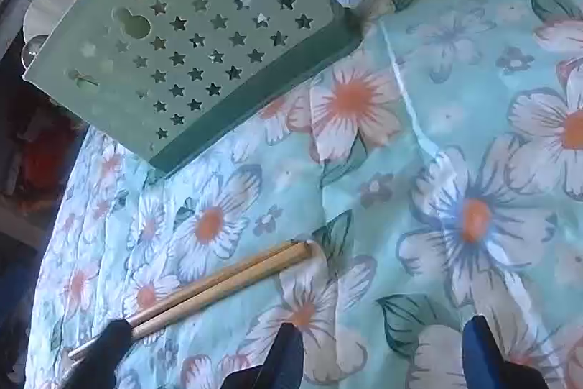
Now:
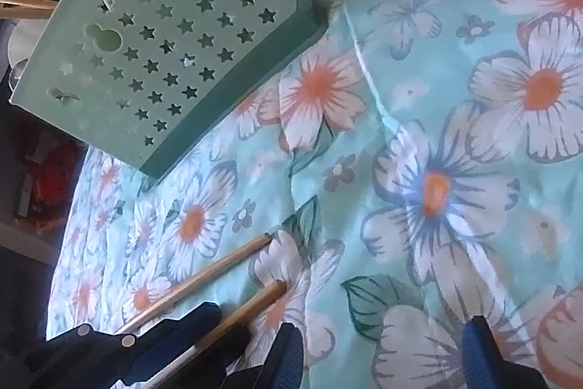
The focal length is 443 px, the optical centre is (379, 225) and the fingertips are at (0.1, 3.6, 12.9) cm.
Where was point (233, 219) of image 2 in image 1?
[256, 222]
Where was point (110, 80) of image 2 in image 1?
[133, 68]
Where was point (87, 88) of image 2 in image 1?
[107, 73]
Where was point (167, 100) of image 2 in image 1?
[189, 94]
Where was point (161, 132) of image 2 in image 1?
[177, 126]
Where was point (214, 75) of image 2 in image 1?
[240, 75]
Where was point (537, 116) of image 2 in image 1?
[574, 155]
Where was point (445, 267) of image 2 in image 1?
[482, 292]
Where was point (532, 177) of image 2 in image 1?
[568, 213]
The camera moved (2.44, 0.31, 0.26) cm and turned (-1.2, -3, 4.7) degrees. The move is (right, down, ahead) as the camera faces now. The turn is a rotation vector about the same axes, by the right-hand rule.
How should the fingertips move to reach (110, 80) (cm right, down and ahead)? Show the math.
Same point in image 1: (133, 68)
Lens distortion: too large to triangulate
Estimated depth ≈ 23.9 cm
Right of the camera ≈ -17.5 cm
Down from the camera ≈ -9.4 cm
From the fingertips = (right, down, depth) − fingertips = (-17.5, -9.4, 23.9) − (0.1, 3.6, 12.9) = (-17.6, -13.0, 11.0) cm
Would the fingertips close on that exact spot? no
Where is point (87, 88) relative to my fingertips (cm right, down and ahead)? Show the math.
Same point in image 1: (107, 73)
Lens distortion: too large to triangulate
Estimated depth ≈ 23.8 cm
Right of the camera ≈ -19.4 cm
Down from the camera ≈ -9.1 cm
From the fingertips = (right, down, depth) − fingertips = (-19.4, -9.1, 23.8) − (0.1, 3.6, 12.9) = (-19.5, -12.7, 10.9) cm
Would the fingertips close on that exact spot? no
